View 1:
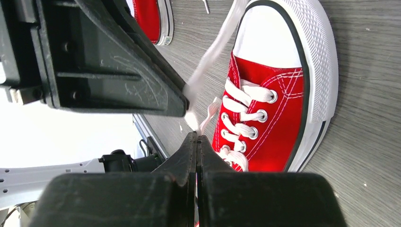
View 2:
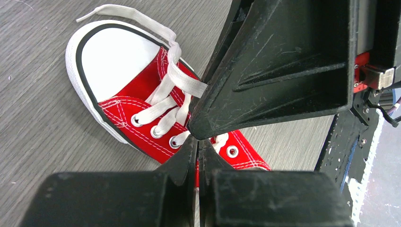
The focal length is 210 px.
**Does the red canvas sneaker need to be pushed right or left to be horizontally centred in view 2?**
right

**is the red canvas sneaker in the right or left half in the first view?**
right

